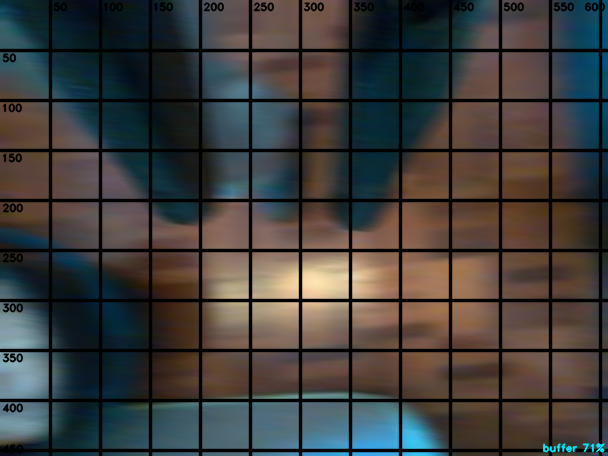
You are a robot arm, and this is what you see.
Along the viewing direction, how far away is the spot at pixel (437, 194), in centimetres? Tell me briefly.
Maybe 60.0cm.
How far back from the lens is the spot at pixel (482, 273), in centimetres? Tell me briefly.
It's 60.4cm away.
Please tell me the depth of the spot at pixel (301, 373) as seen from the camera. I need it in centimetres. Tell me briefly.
Roughly 59.4cm from the viewpoint.
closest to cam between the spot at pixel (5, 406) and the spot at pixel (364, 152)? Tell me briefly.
The closer one is the spot at pixel (364, 152).
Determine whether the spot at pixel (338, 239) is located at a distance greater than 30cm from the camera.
Yes.
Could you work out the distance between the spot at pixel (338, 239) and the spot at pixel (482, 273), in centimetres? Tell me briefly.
It comes to 23.2cm.
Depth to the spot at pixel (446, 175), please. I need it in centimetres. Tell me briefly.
About 60.1cm.
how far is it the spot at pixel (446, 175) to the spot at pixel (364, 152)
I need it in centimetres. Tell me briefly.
That's roughly 58.1cm.
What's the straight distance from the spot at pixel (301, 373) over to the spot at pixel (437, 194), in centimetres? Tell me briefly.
I get 35.1cm.
